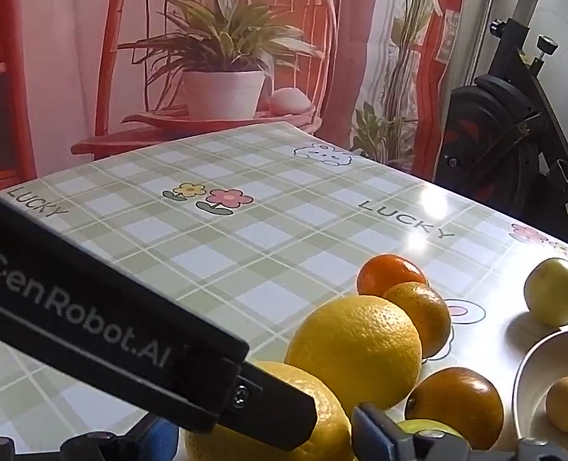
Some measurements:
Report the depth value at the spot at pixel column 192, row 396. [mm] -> 90 millimetres.
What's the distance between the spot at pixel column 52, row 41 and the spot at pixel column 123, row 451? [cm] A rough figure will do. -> 66 centimetres.
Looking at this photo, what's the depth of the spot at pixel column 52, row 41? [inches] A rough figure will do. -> 23 inches.
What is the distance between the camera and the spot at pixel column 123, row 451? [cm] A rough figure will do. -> 9 centimetres.
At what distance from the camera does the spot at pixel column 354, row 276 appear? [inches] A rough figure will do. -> 13 inches.
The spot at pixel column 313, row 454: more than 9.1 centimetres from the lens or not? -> Yes.
